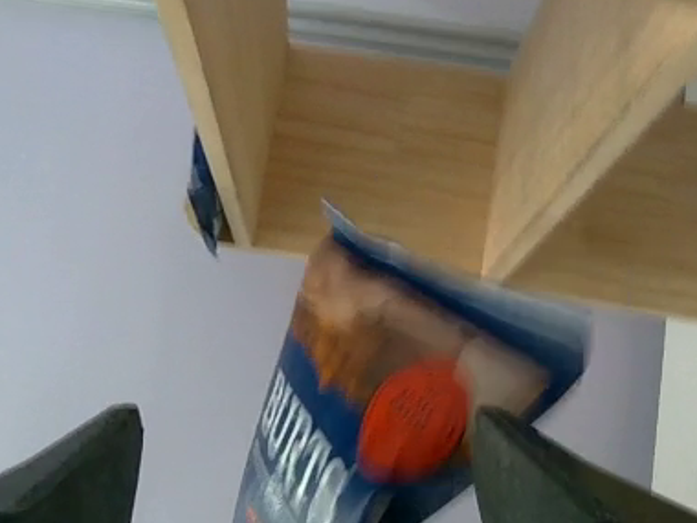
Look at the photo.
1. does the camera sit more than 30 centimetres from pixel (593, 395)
Yes.
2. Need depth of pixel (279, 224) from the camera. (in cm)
62.1 centimetres.
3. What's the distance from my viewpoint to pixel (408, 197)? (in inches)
25.2 inches.
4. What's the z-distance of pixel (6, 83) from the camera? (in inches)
32.6 inches.
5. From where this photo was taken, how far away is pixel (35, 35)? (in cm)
84.0 centimetres.
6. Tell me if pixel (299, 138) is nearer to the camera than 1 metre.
Yes.
